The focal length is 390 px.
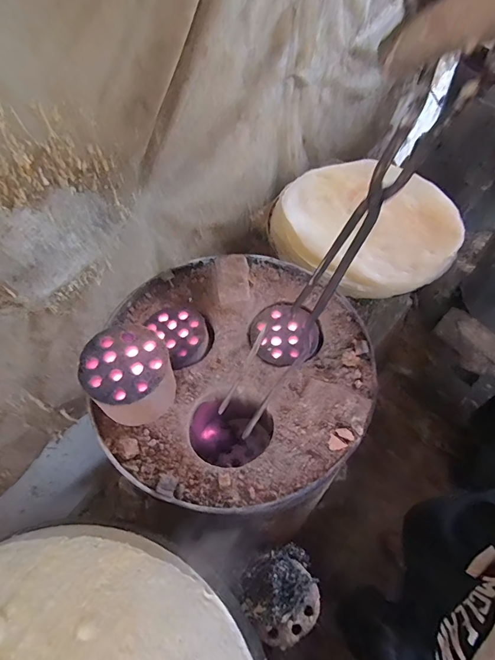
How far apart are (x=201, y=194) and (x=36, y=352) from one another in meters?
0.438

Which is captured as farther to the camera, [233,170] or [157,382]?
[233,170]

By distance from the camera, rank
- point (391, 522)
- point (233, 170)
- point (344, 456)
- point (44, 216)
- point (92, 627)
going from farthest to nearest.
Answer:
1. point (391, 522)
2. point (233, 170)
3. point (44, 216)
4. point (344, 456)
5. point (92, 627)

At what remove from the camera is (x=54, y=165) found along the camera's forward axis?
0.515 meters

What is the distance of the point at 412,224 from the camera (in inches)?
30.86

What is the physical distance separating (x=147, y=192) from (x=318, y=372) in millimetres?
429

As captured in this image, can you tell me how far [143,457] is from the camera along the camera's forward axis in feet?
1.566

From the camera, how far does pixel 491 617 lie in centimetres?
26.5

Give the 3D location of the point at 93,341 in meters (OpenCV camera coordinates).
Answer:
(-0.182, 0.014, 0.459)

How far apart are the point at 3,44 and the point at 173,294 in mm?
348

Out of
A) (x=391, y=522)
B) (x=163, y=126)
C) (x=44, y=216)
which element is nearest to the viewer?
(x=44, y=216)

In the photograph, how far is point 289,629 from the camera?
46.9 cm

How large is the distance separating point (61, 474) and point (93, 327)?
18.13 inches

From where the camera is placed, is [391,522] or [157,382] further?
[391,522]

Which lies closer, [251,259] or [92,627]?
[92,627]

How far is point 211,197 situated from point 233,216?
12.2cm

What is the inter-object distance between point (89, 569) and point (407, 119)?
0.461m

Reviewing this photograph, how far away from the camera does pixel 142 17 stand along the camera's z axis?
1.658 feet

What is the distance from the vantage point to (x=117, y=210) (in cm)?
64.5

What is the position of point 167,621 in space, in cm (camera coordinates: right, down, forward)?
(-7.4, 26.8, 35.6)

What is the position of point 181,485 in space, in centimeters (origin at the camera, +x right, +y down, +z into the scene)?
(-7.6, 18.0, 44.8)

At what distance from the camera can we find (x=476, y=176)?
3.550ft

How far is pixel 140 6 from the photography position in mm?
498
